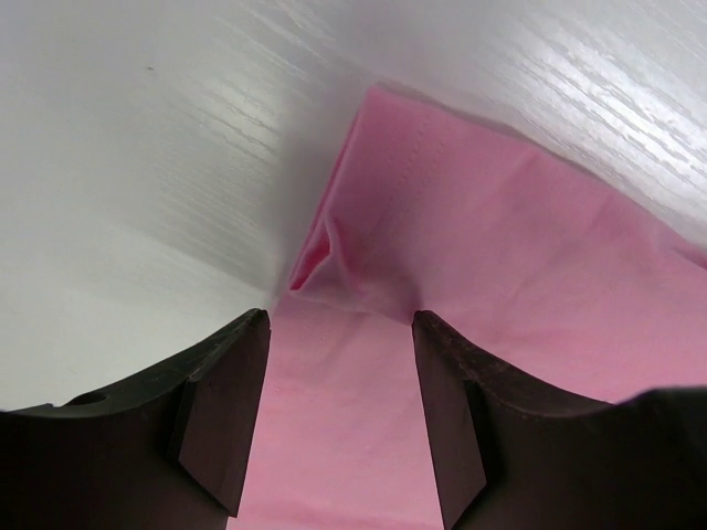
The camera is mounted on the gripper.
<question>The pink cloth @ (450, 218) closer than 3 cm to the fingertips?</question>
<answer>No.</answer>
